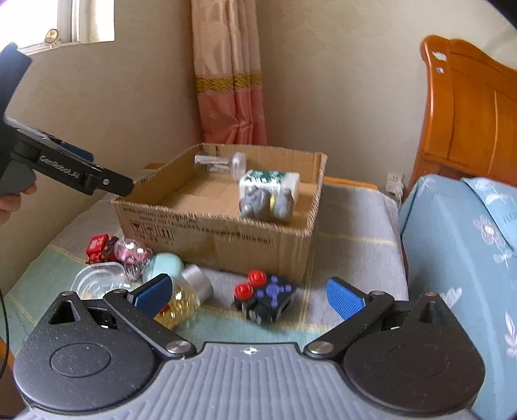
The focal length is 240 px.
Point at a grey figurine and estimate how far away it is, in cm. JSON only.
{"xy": [259, 204], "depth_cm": 30.5}
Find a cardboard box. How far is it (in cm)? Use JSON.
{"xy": [214, 238], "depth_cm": 25.5}
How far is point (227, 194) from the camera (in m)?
0.415
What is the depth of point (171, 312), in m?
0.210
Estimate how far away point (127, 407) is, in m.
0.032
